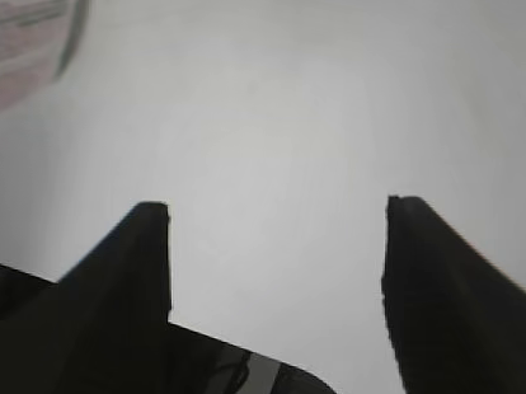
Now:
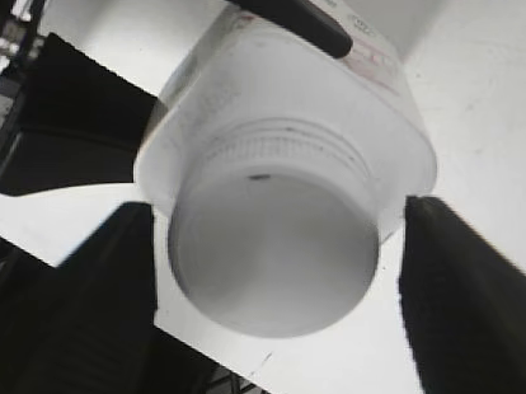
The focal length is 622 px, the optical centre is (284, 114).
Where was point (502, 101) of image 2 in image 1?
[170, 2]
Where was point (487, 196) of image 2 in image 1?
[191, 80]
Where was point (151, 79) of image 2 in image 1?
out of view
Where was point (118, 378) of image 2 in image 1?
on the gripper
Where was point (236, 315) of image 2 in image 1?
out of view
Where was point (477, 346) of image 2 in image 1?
on the gripper
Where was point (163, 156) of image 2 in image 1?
out of view
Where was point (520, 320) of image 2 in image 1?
on the gripper
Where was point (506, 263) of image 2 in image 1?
on the gripper
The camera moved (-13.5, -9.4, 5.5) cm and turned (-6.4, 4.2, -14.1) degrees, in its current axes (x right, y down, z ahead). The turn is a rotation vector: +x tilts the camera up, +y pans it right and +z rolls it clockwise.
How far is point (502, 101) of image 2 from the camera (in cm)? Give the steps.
Match in image 1: (170, 2)
Lens distortion: small
Corrected for the turn = (170, 2) rotated by (6.4, -4.2, 14.1) degrees = (160, -105)
Parallax in x = 160 - 502 = -342 px
Pixels from centre = 160 - 284 = -124 px
Depth = (focal length * move right - pixels from centre * move ahead) / parallax = (622 * (-13.5) - (-124) * 5.5) / (-342) = (-8397 - (-682)) / (-342) = -7715 / (-342) = 22.6 cm
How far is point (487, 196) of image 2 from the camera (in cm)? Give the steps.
Match in image 1: (191, 80)
Lens distortion: small
Corrected for the turn = (191, 80) rotated by (6.4, -4.2, 14.1) degrees = (163, -19)
Parallax in x = 163 - 487 = -324 px
Pixels from centre = 163 - 284 = -121 px
Depth = (focal length * move right - pixels from centre * move ahead) / parallax = (622 * (-13.5) - (-121) * 5.5) / (-324) = (-8397 - (-665.5)) / (-324) = -7731.5 / (-324) = 23.9 cm
